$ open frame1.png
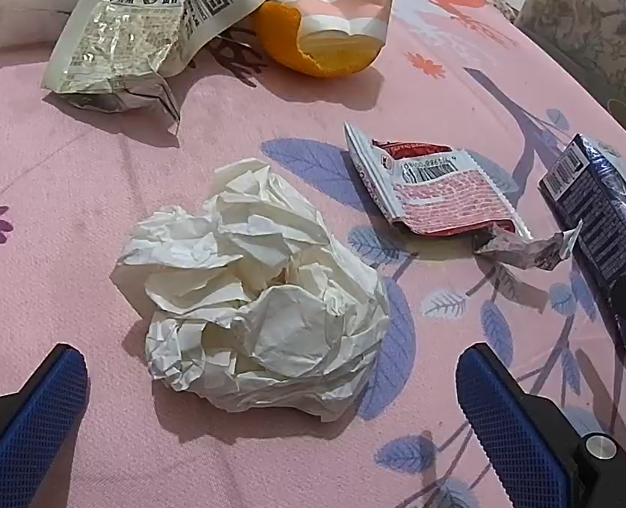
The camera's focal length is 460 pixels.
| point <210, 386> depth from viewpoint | 10.2 cm |
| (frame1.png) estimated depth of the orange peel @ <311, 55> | 21.3 cm |
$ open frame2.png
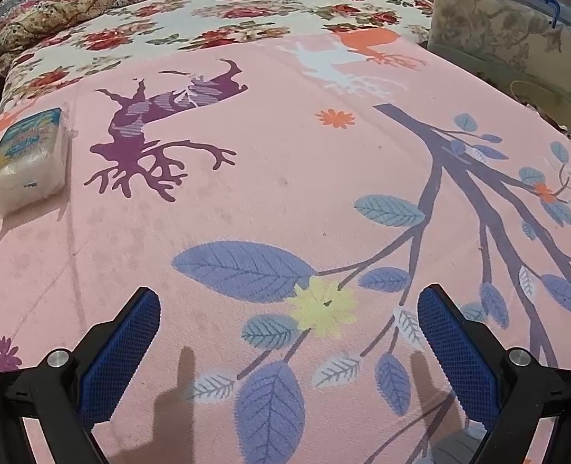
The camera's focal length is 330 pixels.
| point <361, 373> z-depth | 13.4 cm |
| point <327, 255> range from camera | 17.5 cm |
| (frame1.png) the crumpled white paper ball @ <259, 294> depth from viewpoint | 10.9 cm |
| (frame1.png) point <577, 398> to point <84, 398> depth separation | 6.8 cm |
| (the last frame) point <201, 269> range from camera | 16.4 cm |
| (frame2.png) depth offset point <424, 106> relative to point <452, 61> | -26.8 cm |
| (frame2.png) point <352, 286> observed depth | 16.3 cm |
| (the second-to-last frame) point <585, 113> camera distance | 39.9 cm |
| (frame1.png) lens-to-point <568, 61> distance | 62.8 cm |
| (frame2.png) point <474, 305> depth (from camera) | 15.6 cm |
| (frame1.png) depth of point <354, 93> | 24.6 cm |
